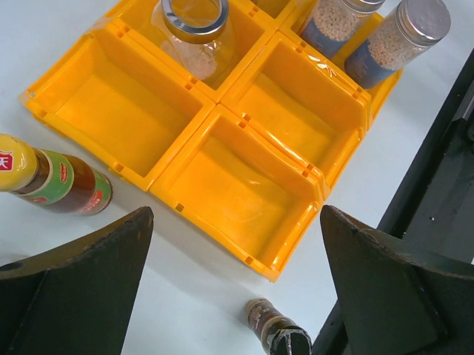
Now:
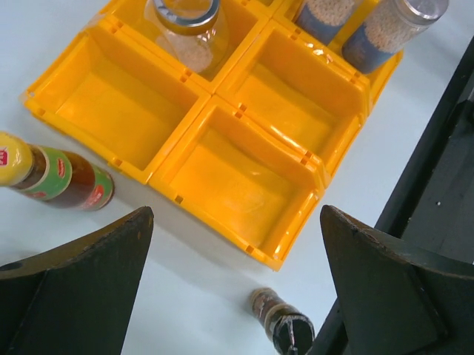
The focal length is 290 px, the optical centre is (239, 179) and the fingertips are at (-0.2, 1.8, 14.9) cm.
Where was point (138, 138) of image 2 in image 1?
[139, 144]
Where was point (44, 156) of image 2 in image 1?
[48, 160]
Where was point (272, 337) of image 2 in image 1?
[269, 350]
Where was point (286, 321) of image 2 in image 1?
[284, 335]
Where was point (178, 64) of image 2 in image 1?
[183, 71]
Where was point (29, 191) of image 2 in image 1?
[30, 196]
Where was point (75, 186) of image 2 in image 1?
[75, 191]
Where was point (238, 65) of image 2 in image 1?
[244, 75]
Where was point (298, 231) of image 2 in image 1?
[296, 243]
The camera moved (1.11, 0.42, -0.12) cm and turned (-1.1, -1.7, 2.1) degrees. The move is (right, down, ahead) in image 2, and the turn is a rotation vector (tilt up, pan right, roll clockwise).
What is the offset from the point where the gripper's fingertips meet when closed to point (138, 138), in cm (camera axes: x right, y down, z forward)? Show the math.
Same point in image 1: (139, 144)
Lens distortion: small
Corrected for the turn = (139, 144) rotated by (1.1, 1.7, -2.1) degrees = (147, 142)
Disparity in x = 147 - 138 = 9 px, too small to triangulate
Depth by eye ≈ 36.5 cm
Right of the camera = (x - centre x) · depth / focal length = (138 - 239) · 36.5 / 290 = -12.7 cm
Down from the camera = (y - centre y) · depth / focal length = (138 - 179) · 36.5 / 290 = -5.2 cm
From the fingertips = (right, down, depth) - fingertips = (-12.7, -5.2, 36.5) - (-0.2, 1.8, 14.9) = (-12.5, -7.0, 21.6) cm
Between the fingers? no
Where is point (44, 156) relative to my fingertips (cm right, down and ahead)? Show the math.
Same point in image 1: (48, 160)
Lens distortion: small
Corrected for the turn = (48, 160) rotated by (1.1, 1.7, -2.1) degrees = (59, 162)
Disparity in x = 59 - 44 = 15 px
Pixels from centre = 59 - 239 = -180 px
Depth = (focal length · move right - pixels from centre · move ahead) / disparity = (290 · 1.11 - (-180) · (-0.12)) / 15 = (321.9 - 21.6) / 15 = 300.3 / 15 = 20.0 cm
Right of the camera ≈ -13.6 cm
Down from the camera ≈ -1.6 cm
From the fingertips = (right, down, depth) - fingertips = (-13.6, -1.6, 20.0) - (-0.2, 1.8, 14.9) = (-13.4, -3.4, 5.1) cm
Between the fingers? no
